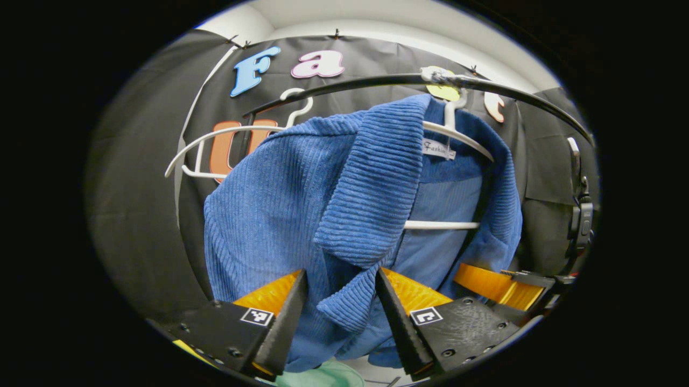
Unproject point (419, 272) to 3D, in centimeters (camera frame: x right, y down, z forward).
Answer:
(7.4, 8.5, 14.2)

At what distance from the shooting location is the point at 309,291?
11.2 cm

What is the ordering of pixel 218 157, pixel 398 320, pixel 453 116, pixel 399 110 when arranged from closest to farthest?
pixel 398 320, pixel 399 110, pixel 453 116, pixel 218 157

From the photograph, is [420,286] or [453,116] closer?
[420,286]

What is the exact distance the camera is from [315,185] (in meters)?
0.099

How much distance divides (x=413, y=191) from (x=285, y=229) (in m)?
0.084

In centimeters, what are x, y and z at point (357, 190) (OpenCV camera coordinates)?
(0.7, -0.4, 9.0)

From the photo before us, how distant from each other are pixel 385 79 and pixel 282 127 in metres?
0.486

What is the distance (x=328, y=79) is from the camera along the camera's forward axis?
502mm

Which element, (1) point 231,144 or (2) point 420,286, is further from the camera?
(1) point 231,144

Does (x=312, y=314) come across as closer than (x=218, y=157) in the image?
Yes

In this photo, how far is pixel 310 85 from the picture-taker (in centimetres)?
50.7

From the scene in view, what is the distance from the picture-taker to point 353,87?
0.173m

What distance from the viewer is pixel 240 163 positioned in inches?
3.96

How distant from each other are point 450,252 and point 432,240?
0.033 metres

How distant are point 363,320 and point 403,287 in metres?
0.041

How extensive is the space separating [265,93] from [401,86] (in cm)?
52.0

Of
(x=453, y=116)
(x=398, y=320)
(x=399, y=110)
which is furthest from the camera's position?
(x=453, y=116)

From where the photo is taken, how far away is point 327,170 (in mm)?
100

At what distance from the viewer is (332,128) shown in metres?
0.098

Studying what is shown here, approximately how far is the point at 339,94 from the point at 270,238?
0.601 metres

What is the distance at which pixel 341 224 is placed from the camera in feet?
0.299

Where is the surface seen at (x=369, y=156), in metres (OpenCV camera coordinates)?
(0.014, -0.025, 0.090)
